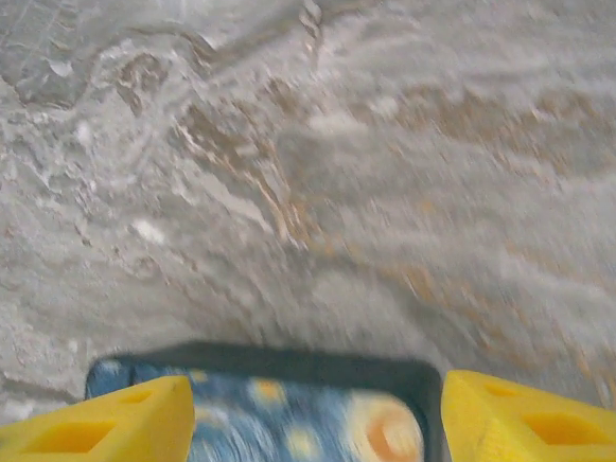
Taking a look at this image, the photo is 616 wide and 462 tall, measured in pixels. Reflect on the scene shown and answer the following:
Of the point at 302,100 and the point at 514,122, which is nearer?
the point at 514,122

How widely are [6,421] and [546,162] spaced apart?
443 millimetres

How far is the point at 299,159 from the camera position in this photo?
263mm

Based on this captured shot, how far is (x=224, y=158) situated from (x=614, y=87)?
225 mm

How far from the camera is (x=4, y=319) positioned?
0.358m

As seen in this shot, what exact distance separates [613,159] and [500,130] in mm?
53

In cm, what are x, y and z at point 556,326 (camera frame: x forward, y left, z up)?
(20.0, -12.2, -4.7)

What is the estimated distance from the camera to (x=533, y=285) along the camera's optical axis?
0.206 metres

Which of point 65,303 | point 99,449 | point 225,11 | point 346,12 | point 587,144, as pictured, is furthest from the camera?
point 65,303

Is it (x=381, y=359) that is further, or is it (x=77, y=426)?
(x=381, y=359)

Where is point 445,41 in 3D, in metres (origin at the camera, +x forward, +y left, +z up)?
(0.234, -0.078, 0.108)

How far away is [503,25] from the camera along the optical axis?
0.223m

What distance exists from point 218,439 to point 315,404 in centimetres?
5.0

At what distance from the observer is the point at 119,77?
332mm

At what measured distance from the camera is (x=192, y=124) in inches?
11.76

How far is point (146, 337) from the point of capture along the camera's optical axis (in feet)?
0.974

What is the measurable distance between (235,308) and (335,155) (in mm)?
117

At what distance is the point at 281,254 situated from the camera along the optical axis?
0.261 m

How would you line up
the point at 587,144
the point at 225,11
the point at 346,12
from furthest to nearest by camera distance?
the point at 225,11 > the point at 346,12 > the point at 587,144

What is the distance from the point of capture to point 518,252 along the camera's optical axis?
209 mm

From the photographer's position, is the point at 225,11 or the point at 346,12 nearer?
the point at 346,12

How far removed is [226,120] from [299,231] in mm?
97

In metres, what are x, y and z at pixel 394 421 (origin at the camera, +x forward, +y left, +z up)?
(0.153, -0.033, -0.071)
